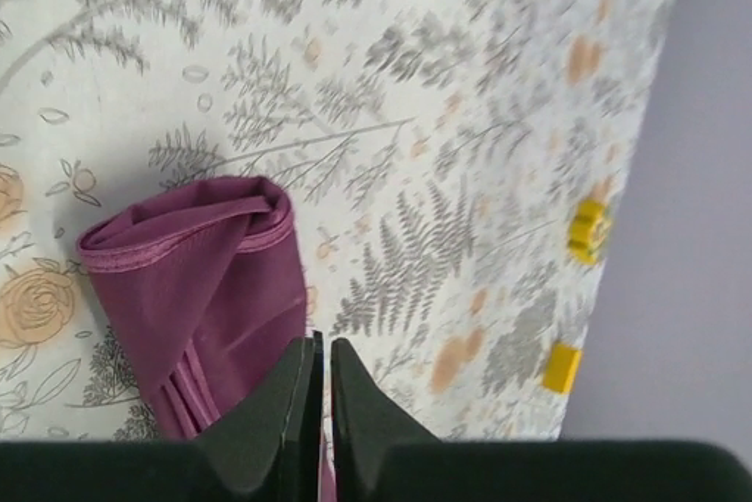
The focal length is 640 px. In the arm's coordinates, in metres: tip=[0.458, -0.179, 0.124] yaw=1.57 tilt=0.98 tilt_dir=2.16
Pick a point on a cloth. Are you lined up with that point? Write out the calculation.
Cloth: at (192, 262)
Spot straight below the gripper: (113, 256)
Offset right in the picture ≈ 0.024 m
Offset up in the picture ≈ -0.008 m
Picture right, in the arm's axes = (cos(yaw), sin(yaw)) = (cos(1.57), sin(1.57)) = (0.001, 1.000)
Picture up, in the arm's axes = (-sin(yaw), cos(yaw)) = (-1.000, 0.001)
Move = offset right × picture right + offset up × picture up = 0.024 × (0.001, 1.000) + (-0.008) × (-1.000, 0.001) = (0.008, 0.024) m
Goal = tip + move = (0.458, -0.179) + (0.008, 0.024) = (0.466, -0.155) m
Distance to move = √(0.008² + 0.024²) = 0.025 m
Lined up (within 0.02 m)? 0.025 ≥ 0.02, so no
